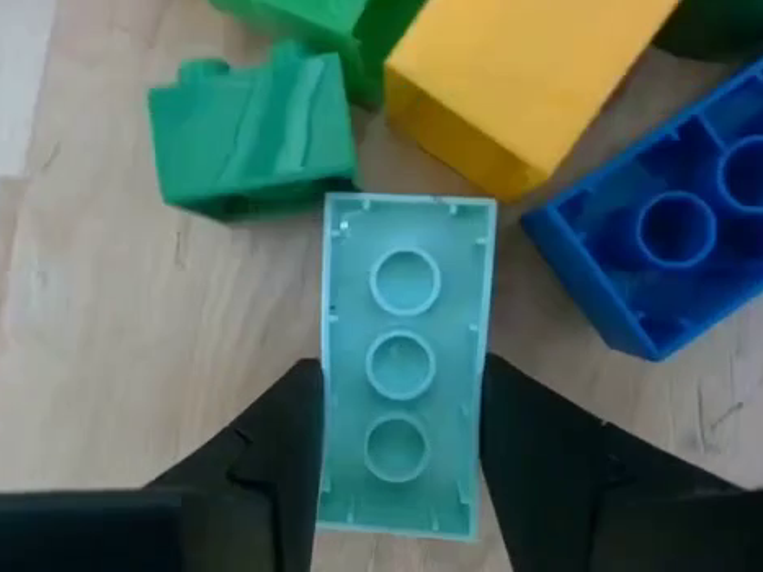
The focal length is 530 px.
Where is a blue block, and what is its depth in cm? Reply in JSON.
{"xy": [409, 244], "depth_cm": 9.5}
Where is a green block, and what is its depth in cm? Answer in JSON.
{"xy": [252, 129], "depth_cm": 8.3}
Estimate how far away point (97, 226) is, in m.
0.117
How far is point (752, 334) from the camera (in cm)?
10.7
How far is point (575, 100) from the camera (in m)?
0.078
